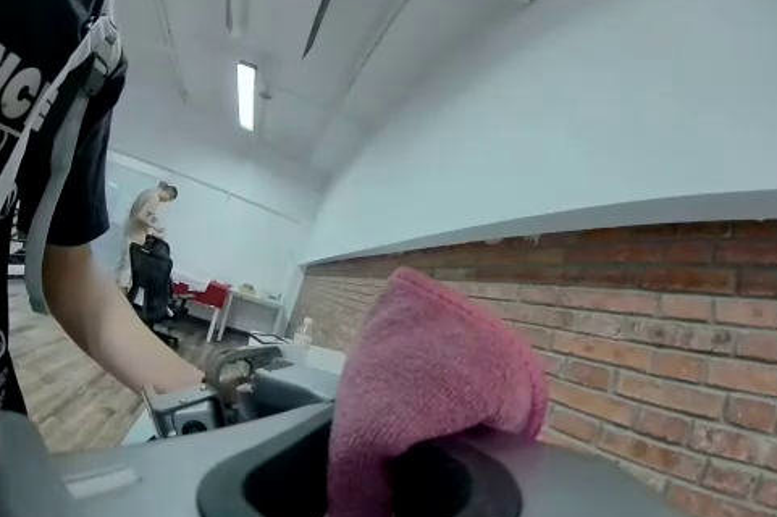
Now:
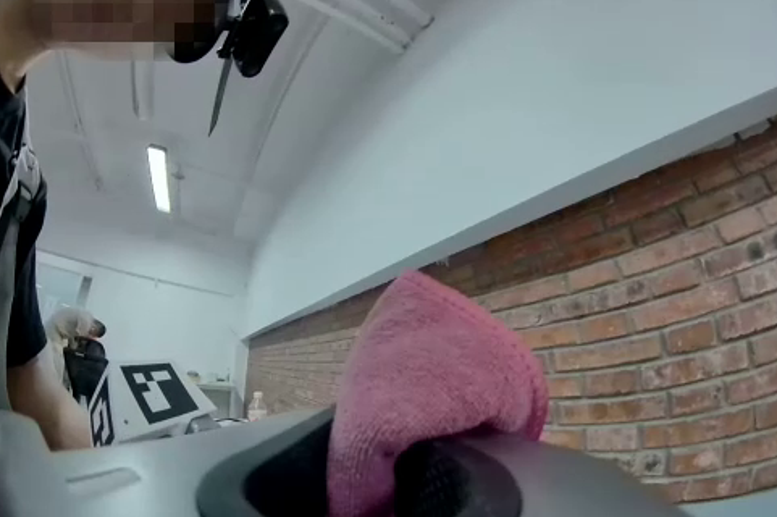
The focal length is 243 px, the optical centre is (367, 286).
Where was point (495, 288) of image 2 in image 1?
[582, 283]
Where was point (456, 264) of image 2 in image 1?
[546, 244]
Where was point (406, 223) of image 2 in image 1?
[504, 186]
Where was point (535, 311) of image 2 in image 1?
[616, 322]
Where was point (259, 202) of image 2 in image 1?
[342, 134]
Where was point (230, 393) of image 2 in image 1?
[278, 311]
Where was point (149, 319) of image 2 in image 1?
[217, 229]
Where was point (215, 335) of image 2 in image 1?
[275, 256]
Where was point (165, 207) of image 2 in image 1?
[248, 125]
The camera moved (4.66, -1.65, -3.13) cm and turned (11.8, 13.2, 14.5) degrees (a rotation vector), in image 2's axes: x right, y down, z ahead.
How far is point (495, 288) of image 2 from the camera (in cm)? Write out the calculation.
In image 1: (582, 283)
Lens distortion: too large to triangulate
Estimated depth ≈ 64.1 cm
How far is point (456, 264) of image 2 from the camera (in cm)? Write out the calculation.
In image 1: (546, 244)
Lens distortion: too large to triangulate
Estimated depth ≈ 77.2 cm
